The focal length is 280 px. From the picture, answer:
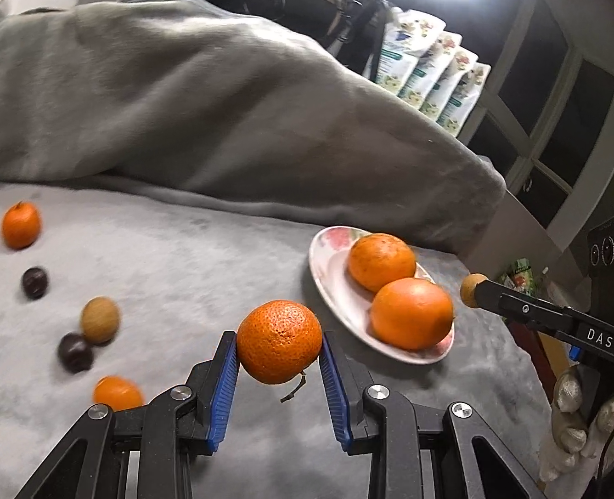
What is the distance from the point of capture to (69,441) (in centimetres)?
4.1

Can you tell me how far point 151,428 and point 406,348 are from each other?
0.218 meters

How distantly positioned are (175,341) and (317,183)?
0.798ft

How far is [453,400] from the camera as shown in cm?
22.2

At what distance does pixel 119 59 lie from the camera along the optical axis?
165 millimetres

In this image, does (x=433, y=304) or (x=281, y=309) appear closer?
(x=281, y=309)

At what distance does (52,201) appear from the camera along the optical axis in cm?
19.2

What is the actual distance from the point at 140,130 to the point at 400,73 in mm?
454

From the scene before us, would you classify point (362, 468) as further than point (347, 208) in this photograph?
No

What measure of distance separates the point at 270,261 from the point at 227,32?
0.230 m

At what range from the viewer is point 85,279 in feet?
0.528

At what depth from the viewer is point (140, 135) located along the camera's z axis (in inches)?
8.54

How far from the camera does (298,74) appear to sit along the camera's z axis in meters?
0.245

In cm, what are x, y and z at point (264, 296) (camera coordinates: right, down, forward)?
(-3.5, 3.9, 23.4)

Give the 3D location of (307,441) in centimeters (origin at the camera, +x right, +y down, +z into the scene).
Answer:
(0.3, 12.1, 14.9)

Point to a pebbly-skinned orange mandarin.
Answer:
(279, 341)

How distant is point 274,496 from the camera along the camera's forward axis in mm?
111

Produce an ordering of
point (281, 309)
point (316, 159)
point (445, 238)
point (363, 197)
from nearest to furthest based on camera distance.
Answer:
point (281, 309) → point (316, 159) → point (363, 197) → point (445, 238)

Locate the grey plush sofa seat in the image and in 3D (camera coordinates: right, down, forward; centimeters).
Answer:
(239, 255), at (-6.2, 0.6, 25.8)
